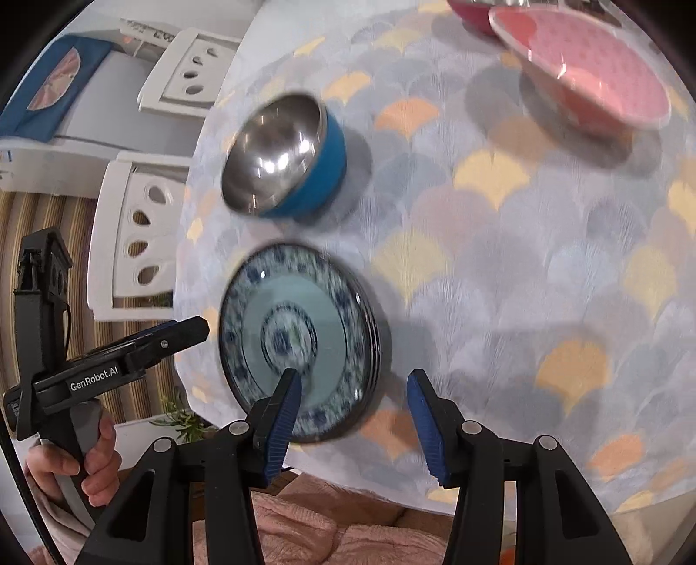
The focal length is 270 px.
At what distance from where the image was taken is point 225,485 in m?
0.051

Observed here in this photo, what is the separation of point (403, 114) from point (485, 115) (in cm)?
7.2

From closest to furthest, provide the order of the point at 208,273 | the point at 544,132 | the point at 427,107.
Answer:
the point at 544,132 < the point at 427,107 < the point at 208,273

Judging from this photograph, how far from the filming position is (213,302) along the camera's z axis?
313mm

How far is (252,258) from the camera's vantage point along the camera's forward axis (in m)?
0.232

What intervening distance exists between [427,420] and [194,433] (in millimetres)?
1354

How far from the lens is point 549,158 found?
13.2 cm

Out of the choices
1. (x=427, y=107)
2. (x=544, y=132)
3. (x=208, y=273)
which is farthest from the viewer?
(x=208, y=273)

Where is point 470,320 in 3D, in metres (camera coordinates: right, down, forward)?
(0.082, 0.011, 0.168)

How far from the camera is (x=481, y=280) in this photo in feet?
0.538

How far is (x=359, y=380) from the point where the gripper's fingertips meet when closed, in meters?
0.064

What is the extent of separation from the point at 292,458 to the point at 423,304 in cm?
21.1

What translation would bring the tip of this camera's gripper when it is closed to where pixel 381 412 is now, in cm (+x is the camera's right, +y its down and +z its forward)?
(2.4, 5.0, 7.0)

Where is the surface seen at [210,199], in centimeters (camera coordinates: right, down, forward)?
(-20.1, -15.2, 32.9)

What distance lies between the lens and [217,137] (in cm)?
33.8

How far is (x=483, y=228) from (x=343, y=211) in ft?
0.376

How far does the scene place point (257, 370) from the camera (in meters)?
0.246

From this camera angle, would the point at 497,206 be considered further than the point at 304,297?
No

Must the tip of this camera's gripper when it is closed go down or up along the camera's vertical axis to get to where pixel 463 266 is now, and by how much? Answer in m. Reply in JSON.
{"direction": "up", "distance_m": 0.062}

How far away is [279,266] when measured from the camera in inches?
8.84

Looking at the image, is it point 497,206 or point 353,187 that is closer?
point 497,206

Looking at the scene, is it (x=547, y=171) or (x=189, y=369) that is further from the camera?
(x=189, y=369)

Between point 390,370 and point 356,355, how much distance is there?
1.15 inches

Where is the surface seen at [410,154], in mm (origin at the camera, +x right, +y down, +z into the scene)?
(49, -119, 185)

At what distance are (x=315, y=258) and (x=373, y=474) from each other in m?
0.193

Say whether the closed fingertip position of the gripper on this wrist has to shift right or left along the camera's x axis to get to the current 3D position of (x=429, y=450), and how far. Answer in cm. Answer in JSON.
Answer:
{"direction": "right", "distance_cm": 2.7}

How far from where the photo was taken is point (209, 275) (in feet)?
1.051
